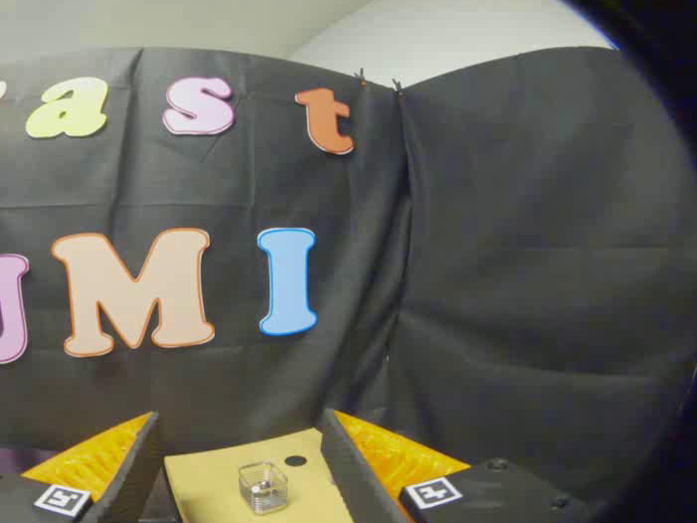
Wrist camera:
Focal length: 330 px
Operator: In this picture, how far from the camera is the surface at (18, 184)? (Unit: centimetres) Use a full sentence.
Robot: The depth at the surface at (18, 184) is 44.5 centimetres.
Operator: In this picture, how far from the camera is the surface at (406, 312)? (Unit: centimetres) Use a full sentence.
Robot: The depth at the surface at (406, 312) is 106.0 centimetres.
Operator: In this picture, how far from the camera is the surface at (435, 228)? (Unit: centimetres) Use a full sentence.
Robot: The depth at the surface at (435, 228) is 101.1 centimetres.
